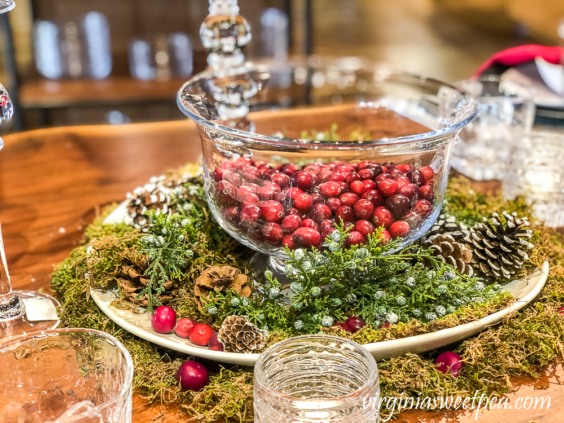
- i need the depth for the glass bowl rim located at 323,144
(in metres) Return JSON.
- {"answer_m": 0.624}
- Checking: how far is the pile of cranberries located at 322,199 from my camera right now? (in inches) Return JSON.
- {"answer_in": 26.4}
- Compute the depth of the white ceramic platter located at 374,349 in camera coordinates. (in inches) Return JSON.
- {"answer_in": 24.8}
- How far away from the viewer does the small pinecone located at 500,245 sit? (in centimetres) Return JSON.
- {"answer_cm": 71.5}
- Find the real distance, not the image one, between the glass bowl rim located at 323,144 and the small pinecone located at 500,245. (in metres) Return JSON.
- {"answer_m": 0.182}
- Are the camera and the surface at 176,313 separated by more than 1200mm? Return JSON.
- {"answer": false}
